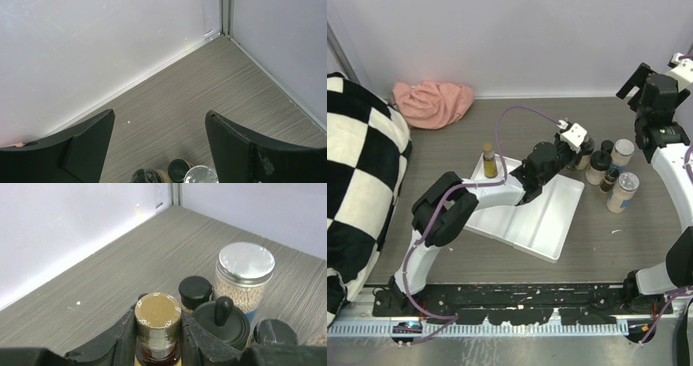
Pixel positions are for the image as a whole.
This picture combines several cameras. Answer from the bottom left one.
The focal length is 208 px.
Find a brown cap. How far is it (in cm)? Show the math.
Location: (157, 314)
Edge pixels: (154, 348), (159, 293)
Size in the image = √((159 − 154)² + (348 − 293)²) = 55 px
Real size ≈ 3.5 cm
Depth = focal length × real size ÷ size in the image = 208 × 3.5 ÷ 55 = 13.2 cm
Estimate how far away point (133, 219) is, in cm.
56.0
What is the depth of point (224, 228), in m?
0.510
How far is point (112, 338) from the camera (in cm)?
9.2
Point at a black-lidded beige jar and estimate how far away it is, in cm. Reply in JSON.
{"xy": [220, 321], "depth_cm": 20.2}
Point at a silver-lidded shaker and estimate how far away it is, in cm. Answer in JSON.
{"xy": [244, 275], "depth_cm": 20.4}
